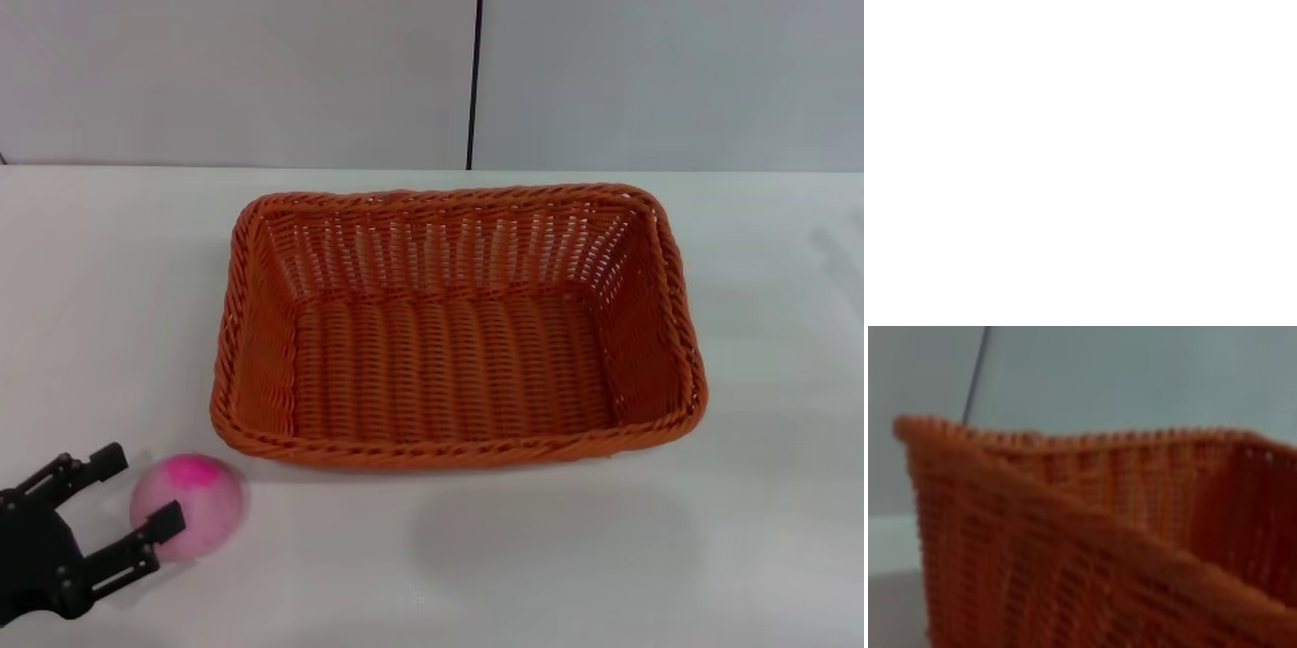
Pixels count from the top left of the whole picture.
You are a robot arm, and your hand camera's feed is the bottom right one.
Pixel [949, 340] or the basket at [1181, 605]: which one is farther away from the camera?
The more distant is pixel [949, 340].

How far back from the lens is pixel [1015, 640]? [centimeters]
The camera is 35.5 cm from pixel [1015, 640].

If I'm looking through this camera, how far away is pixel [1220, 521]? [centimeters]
About 56.3 cm.

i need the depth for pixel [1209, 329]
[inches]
The camera is 28.3 in from pixel [1209, 329].

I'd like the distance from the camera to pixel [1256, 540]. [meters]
Roughly 0.565 m.

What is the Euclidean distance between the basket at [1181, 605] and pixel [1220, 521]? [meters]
Approximately 0.280 m.

